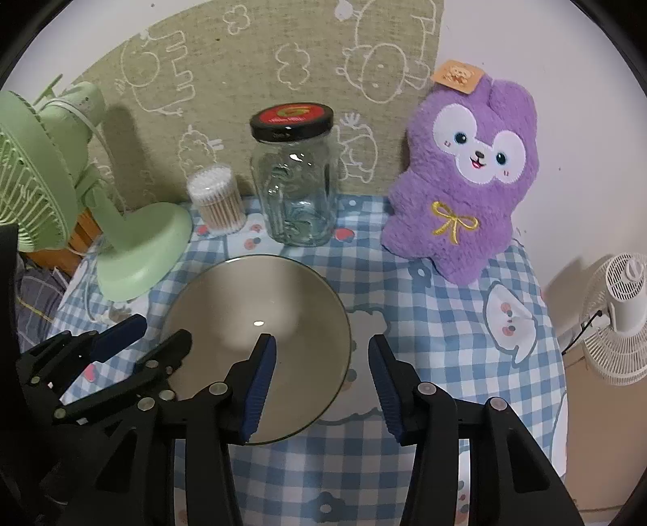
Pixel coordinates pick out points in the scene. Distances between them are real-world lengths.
- point [252, 169] to point [453, 194] straight line: 6.9 inches
- point [167, 420] camera range: 2.4 inches
- point [438, 291] z-depth: 9.1 inches
- proximity winner point [279, 132] vs point [252, 169]: point [279, 132]
- point-to-point distance point [384, 442]–point [136, 272]: 12.4 inches
- farther item, point [136, 272] vs point [453, 194]: point [136, 272]
- distance camera to point [384, 442]: 6.2 inches
